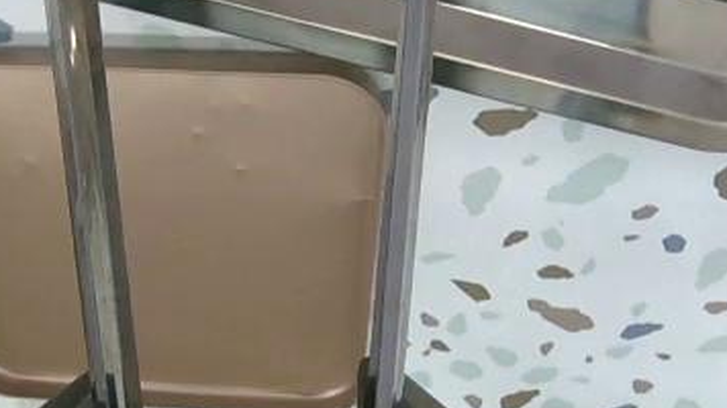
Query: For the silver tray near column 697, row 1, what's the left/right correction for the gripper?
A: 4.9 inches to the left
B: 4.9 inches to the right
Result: B
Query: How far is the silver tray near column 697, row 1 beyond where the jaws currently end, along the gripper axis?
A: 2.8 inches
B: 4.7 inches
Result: B
